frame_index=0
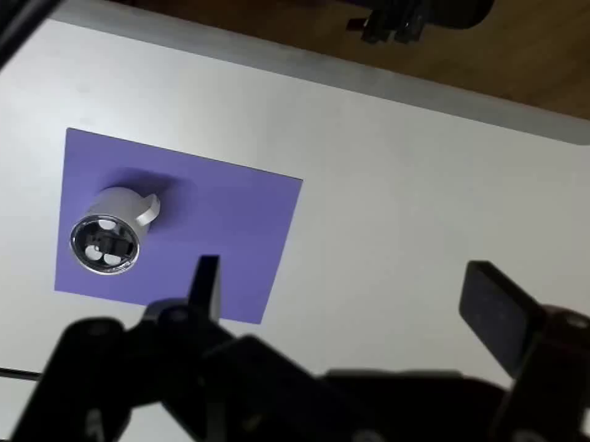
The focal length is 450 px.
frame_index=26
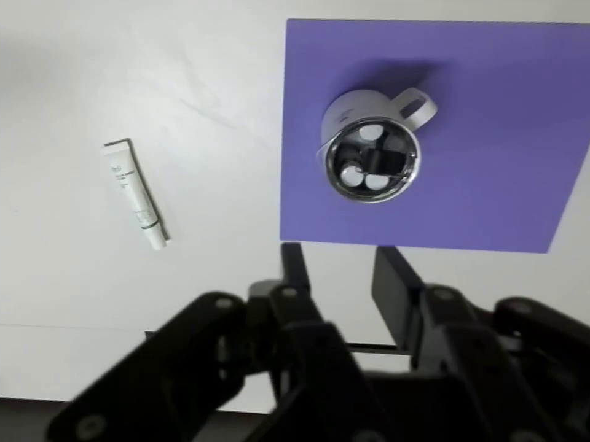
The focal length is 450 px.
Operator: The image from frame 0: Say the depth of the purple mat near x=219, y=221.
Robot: approximately 654 mm
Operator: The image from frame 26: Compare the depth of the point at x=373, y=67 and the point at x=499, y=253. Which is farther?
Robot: the point at x=499, y=253
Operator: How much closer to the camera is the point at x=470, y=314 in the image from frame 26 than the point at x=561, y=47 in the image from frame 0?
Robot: 1183 mm
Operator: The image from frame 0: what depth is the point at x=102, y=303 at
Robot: approximately 688 mm
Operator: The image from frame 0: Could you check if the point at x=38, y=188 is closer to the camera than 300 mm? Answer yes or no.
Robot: no
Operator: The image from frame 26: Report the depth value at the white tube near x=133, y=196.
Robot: approximately 528 mm
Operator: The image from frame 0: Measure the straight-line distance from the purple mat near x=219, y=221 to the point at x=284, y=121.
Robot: approximately 171 mm
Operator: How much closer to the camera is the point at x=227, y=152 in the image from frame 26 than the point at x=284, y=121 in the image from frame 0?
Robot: 87 mm
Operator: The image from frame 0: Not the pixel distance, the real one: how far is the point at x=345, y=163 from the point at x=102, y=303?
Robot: approximately 432 mm
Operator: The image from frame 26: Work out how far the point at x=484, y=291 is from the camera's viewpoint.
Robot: approximately 614 mm
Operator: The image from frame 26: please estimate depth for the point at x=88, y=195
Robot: approximately 547 mm
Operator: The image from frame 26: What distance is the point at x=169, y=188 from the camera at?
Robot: approximately 541 mm
